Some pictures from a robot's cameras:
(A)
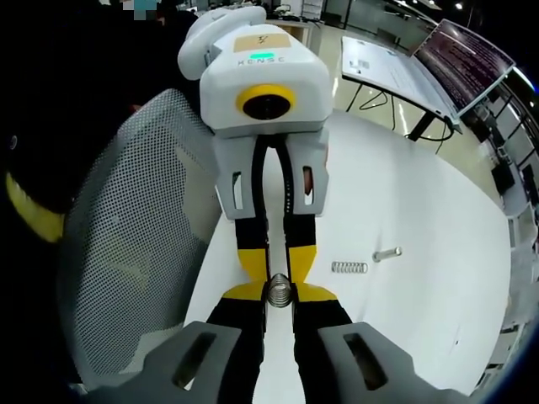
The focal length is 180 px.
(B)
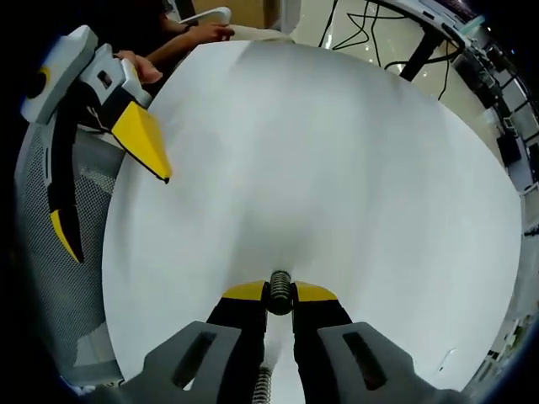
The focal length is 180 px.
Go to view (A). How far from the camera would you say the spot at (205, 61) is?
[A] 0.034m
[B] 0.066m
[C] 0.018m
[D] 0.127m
[B] 0.066m

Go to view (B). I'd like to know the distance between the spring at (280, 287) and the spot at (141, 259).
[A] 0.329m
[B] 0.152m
[B] 0.152m

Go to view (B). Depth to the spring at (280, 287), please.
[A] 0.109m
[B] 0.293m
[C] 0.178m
[A] 0.109m

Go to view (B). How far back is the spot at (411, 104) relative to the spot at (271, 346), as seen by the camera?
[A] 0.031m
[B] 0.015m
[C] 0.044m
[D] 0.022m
[C] 0.044m

